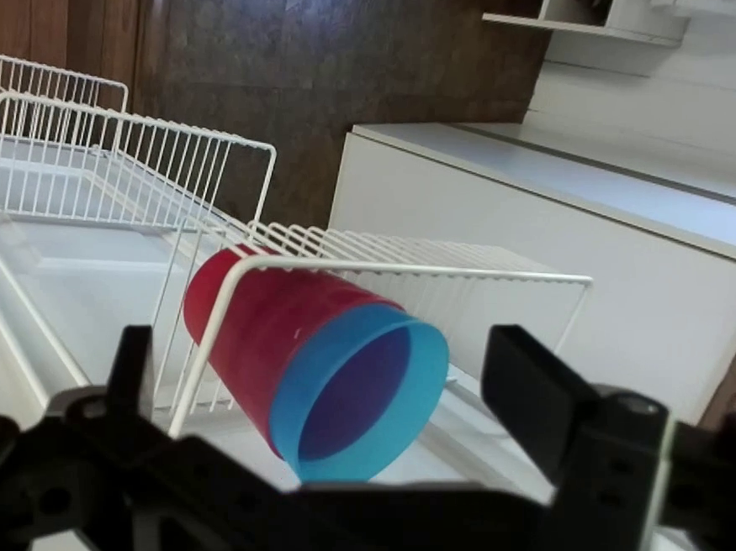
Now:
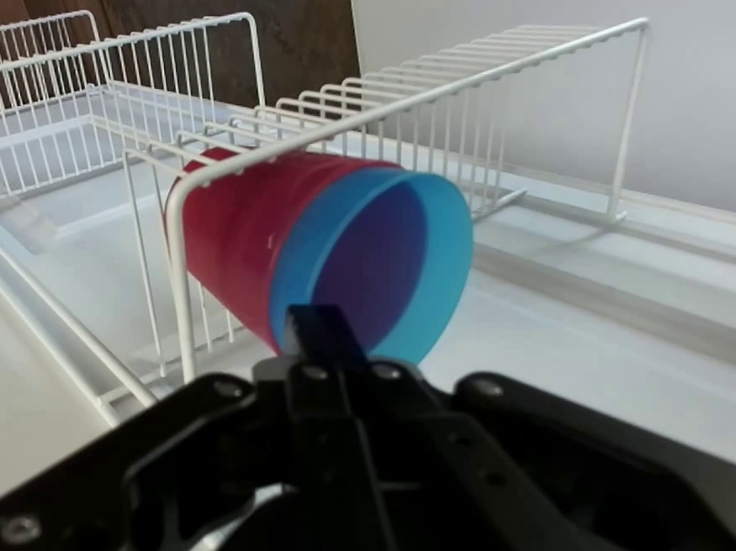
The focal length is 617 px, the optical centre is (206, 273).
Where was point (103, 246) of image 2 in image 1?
[81, 289]
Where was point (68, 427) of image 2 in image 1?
hidden
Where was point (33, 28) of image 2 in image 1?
[70, 78]
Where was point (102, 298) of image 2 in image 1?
[73, 334]
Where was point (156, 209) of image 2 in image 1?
[135, 275]
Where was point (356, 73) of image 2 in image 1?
[324, 229]
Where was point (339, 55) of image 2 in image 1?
[315, 205]
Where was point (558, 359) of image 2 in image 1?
hidden
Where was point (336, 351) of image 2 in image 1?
on the gripper
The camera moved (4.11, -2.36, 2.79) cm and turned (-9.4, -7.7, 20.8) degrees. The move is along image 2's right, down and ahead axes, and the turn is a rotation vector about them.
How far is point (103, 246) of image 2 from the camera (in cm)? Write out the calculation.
In image 1: (81, 289)
Lens distortion: small
Without the rotation = (81, 289) rotated by (9.4, 7.7, -20.8) degrees = (159, 218)
Shift in x = 159 − 103 = 56 px
Pixels from centre = 159 − 206 = -47 px
Depth = (focal length × move right − pixels from centre × move ahead) ÷ shift = (617 × 4.11 − (-47) × 2.79) ÷ 56 = (2535.87 − (-131.13)) ÷ 56 = 2667 ÷ 56 = 47.6 cm
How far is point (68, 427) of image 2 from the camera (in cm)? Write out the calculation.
In image 1: hidden, so can't triangulate
Depth by eye ≈ 28.7 cm
